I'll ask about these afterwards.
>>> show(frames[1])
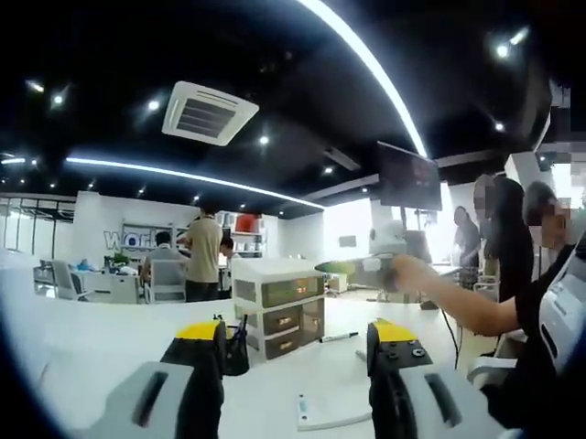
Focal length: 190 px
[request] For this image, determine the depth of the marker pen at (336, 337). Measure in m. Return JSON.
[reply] {"answer_m": 0.51}
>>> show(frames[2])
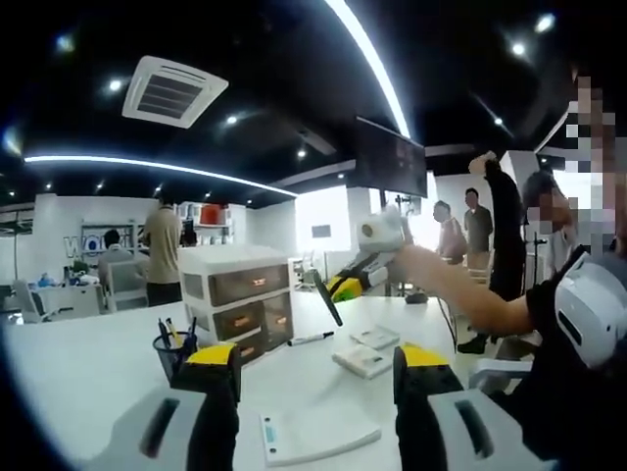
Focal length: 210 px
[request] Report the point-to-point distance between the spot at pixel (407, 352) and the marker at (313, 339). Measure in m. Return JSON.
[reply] {"answer_m": 0.45}
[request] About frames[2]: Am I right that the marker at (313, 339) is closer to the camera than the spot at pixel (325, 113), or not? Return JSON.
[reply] {"answer": true}
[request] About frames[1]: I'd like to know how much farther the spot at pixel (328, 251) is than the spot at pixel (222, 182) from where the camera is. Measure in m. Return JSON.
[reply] {"answer_m": 1.91}
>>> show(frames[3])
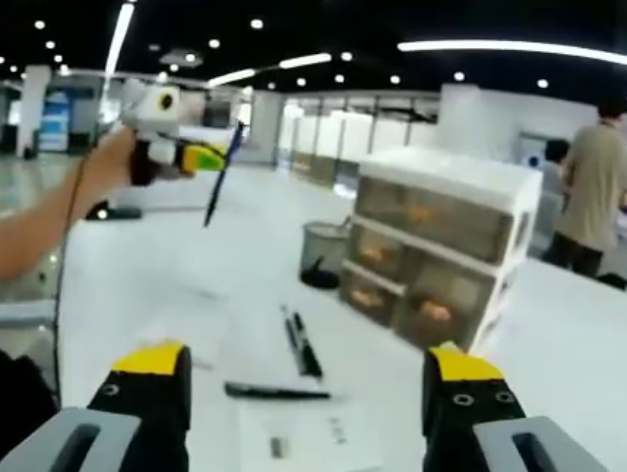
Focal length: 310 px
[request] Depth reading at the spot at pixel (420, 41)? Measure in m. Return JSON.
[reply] {"answer_m": 3.13}
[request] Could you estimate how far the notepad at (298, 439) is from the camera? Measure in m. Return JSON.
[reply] {"answer_m": 0.22}
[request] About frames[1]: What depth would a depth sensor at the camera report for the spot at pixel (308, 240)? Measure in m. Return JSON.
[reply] {"answer_m": 5.91}
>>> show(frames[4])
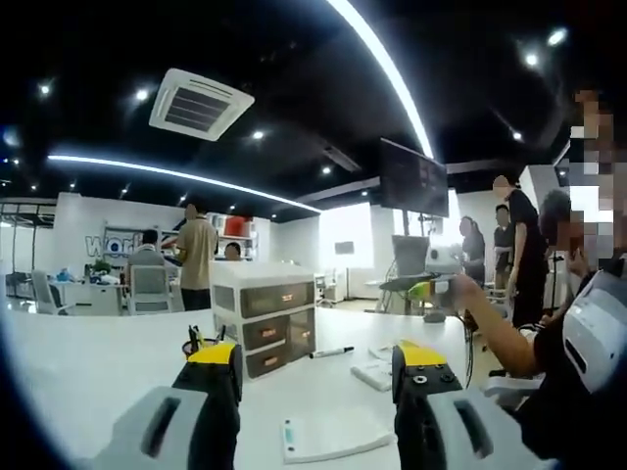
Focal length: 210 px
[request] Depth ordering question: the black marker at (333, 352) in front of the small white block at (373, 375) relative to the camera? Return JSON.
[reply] {"answer": false}
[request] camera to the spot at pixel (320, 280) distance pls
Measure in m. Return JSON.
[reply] {"answer_m": 4.82}
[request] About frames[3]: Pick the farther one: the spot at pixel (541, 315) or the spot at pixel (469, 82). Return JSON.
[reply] {"answer": "spot at pixel (469, 82)"}
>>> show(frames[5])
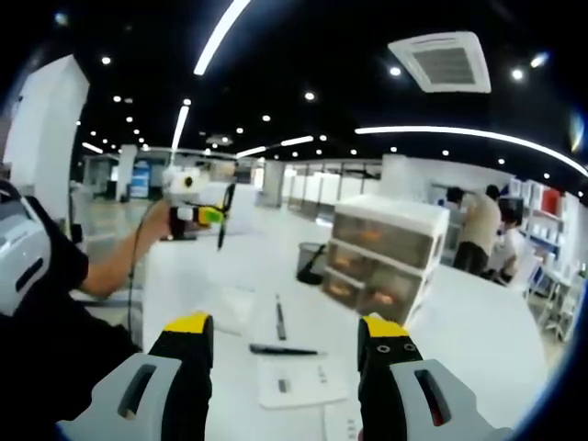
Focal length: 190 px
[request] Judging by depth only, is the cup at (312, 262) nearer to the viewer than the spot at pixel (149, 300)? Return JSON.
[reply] {"answer": false}
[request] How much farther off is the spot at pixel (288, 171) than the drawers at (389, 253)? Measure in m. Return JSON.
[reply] {"answer_m": 4.61}
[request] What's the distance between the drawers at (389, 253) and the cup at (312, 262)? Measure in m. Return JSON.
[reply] {"answer_m": 0.22}
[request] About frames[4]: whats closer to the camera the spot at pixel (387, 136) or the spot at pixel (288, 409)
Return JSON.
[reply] {"answer": "spot at pixel (288, 409)"}
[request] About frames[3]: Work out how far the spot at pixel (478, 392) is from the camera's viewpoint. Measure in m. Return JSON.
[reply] {"answer_m": 0.08}
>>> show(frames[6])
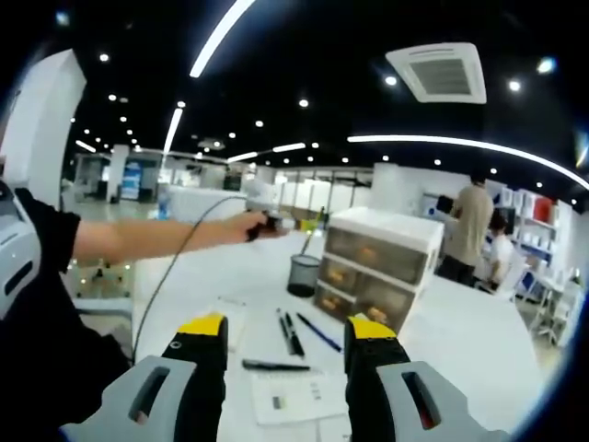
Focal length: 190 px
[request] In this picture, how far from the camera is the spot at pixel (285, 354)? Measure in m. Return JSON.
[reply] {"answer_m": 0.27}
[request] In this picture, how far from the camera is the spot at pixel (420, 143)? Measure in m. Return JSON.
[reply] {"answer_m": 3.22}
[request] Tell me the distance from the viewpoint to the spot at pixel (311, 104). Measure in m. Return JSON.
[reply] {"answer_m": 2.85}
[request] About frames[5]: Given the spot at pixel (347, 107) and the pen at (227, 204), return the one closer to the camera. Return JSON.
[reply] {"answer": "pen at (227, 204)"}
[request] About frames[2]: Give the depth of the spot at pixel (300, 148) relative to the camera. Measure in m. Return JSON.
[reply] {"answer_m": 3.70}
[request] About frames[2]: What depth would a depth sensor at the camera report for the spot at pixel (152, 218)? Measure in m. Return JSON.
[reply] {"answer_m": 1.41}
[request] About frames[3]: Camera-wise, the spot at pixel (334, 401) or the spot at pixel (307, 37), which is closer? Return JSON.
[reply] {"answer": "spot at pixel (334, 401)"}
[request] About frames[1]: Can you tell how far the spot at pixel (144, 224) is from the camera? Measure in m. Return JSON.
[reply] {"answer_m": 3.73}
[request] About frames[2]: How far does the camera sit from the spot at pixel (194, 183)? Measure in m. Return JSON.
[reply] {"answer_m": 4.19}
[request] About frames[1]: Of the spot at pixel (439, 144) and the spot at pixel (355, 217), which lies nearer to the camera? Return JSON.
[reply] {"answer": "spot at pixel (439, 144)"}
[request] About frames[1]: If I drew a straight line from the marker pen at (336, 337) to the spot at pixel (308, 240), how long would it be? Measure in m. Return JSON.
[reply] {"answer_m": 5.40}
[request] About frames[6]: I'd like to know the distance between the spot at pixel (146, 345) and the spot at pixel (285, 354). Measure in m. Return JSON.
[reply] {"answer_m": 0.23}
